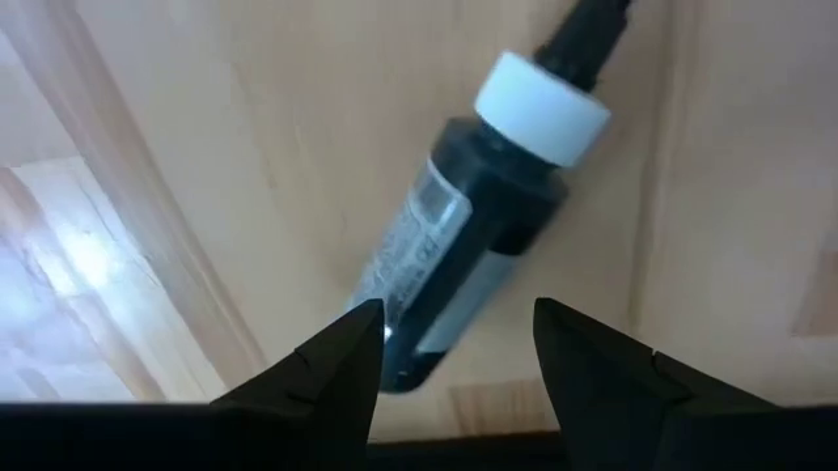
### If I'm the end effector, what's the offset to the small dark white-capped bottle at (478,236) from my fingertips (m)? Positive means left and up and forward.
(-0.002, +0.024, -0.008)

